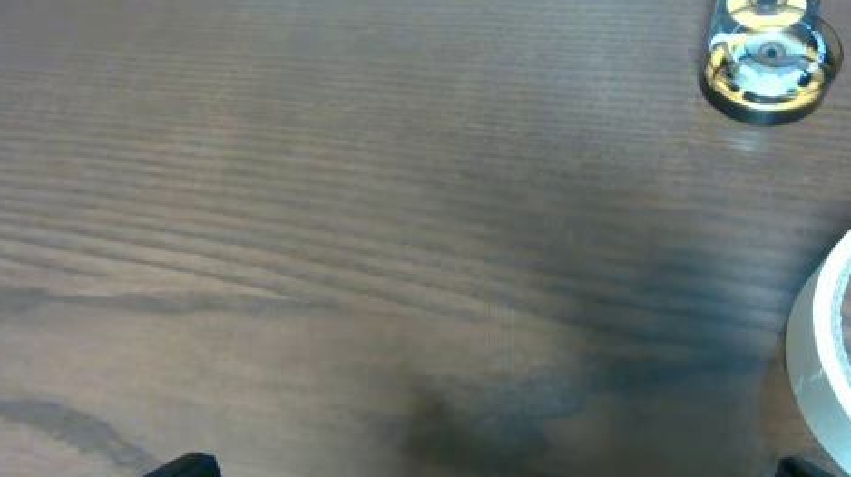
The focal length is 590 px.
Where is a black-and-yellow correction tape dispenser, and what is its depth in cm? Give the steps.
Location: (772, 44)
Edges: (709, 30), (841, 56)
Span in the image = √((841 - 709)² + (56 - 30)²) = 135 px
Physical span ≈ 4.8 cm
Distance = focal length × physical span / span in the image = 590 × 4.8 / 135 = 21.0 cm
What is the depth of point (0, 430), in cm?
20.1
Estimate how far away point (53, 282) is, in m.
0.225
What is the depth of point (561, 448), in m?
0.174
